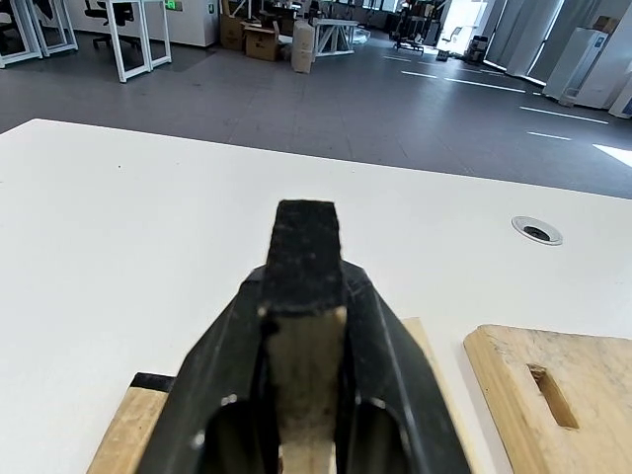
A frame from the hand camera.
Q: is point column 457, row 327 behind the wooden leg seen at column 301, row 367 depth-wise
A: yep
